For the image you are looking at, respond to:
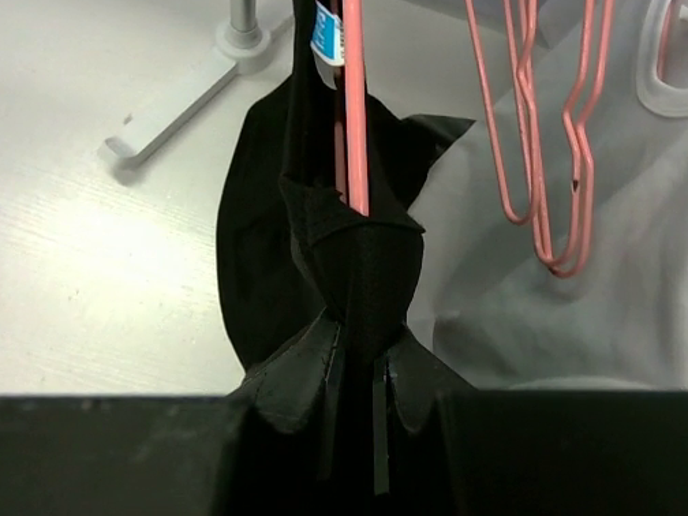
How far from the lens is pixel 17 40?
0.541 m

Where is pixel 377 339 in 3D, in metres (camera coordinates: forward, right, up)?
(0.111, 0.007, -0.016)

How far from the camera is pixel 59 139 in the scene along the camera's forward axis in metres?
0.513

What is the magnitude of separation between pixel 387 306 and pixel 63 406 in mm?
84

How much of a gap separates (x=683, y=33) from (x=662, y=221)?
0.471ft

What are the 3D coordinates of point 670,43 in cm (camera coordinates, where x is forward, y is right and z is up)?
(29.3, 18.7, 12.3)

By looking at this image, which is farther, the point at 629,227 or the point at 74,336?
the point at 74,336

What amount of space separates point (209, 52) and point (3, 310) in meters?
0.302

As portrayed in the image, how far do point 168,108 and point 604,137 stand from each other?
38.8 centimetres

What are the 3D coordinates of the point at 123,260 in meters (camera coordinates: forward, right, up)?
(0.485, -0.197, -0.001)

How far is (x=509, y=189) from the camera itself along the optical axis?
43.3 centimetres

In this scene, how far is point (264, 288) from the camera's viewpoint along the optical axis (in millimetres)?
487

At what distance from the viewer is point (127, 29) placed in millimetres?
560

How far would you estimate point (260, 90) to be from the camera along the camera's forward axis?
0.554m

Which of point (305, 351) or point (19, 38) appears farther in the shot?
point (19, 38)

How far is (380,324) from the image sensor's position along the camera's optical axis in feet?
0.369

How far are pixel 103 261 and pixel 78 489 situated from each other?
0.493 metres

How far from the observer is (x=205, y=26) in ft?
1.876

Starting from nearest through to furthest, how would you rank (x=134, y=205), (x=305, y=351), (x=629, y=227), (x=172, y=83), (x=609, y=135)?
(x=305, y=351)
(x=629, y=227)
(x=609, y=135)
(x=134, y=205)
(x=172, y=83)

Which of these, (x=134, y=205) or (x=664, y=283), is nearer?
(x=664, y=283)

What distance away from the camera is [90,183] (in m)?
0.503

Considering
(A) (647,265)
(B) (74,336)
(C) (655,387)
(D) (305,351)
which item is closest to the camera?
(D) (305,351)

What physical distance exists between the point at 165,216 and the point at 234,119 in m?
0.121
